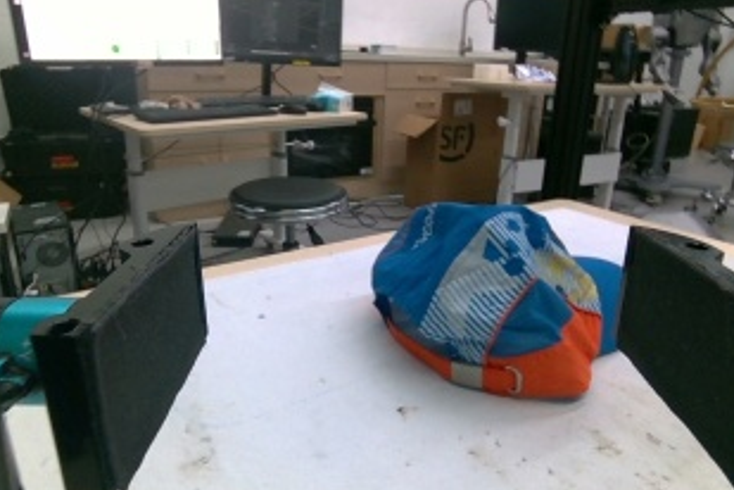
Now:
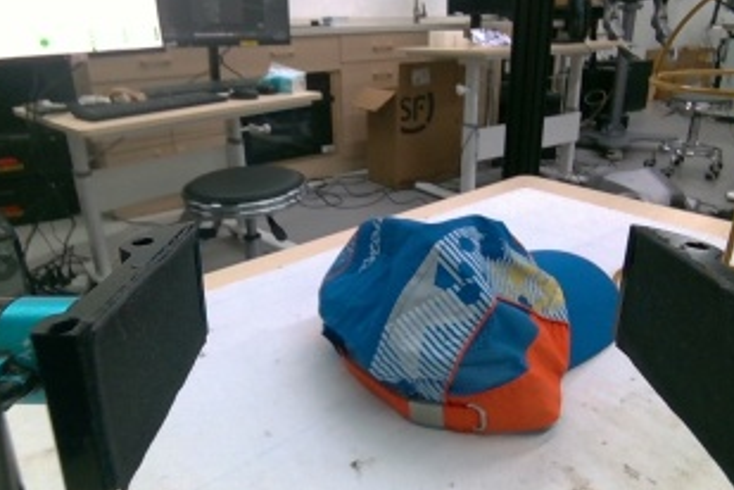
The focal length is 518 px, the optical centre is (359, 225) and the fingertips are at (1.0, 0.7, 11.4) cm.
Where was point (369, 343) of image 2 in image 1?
[420, 306]
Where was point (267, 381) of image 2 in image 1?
[321, 341]
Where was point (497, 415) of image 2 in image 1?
[532, 378]
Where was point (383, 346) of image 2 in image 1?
[433, 307]
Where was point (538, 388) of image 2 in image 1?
[570, 358]
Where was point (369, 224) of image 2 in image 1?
[423, 211]
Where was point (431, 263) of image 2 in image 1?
[481, 239]
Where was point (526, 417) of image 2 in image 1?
[558, 383]
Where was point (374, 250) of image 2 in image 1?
[426, 232]
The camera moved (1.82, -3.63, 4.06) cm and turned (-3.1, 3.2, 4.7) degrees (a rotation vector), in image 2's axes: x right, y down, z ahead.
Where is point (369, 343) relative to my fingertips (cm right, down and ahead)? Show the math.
Same point in image 1: (420, 306)
Lens distortion: small
Corrected for the turn = (420, 306) rotated by (3.1, -3.2, -4.7) degrees = (396, 273)
Parallax in y = 273 - 343 = -70 px
Pixels from centre = 273 - 225 = 48 px
Depth = (focal length · move down - pixels from centre · move ahead) / parallax = (518 · (-3.63) - 48 · 4.06) / (-70) = (-1880.34 - 194.88) / (-70) = -2075.22 / (-70) = 29.6 cm
Right of the camera = (x - centre x) · depth / focal length = (369 - 359) · 29.6 / 518 = 0.6 cm
Down from the camera = (y - centre y) · depth / focal length = (343 - 225) · 29.6 / 518 = 6.7 cm
From the fingertips = (right, down, depth) - fingertips = (0.6, 6.7, 29.6) - (1.0, 0.7, 11.4) = (-0.4, 6.0, 18.2) cm
Between the fingers? no
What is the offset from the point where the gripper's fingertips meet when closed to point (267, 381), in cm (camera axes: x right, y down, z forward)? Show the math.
Same point in image 1: (321, 341)
Lens distortion: small
Corrected for the turn = (321, 341) rotated by (3.1, -3.2, -4.7) degrees = (301, 316)
Parallax in y = 316 - 381 = -65 px
Pixels from centre = 316 - 225 = 91 px
Depth = (focal length · move down - pixels from centre · move ahead) / parallax = (518 · (-3.63) - 91 · 4.06) / (-65) = (-1880.34 - 369.46) / (-65) = -2249.8 / (-65) = 34.6 cm
Right of the camera = (x - centre x) · depth / focal length = (267 - 359) · 34.6 / 518 = -6.1 cm
Down from the camera = (y - centre y) · depth / focal length = (381 - 225) · 34.6 / 518 = 10.4 cm
From the fingertips = (right, down, depth) - fingertips = (-6.1, 10.4, 34.6) - (1.0, 0.7, 11.4) = (-7.1, 9.7, 23.2) cm
Between the fingers? no
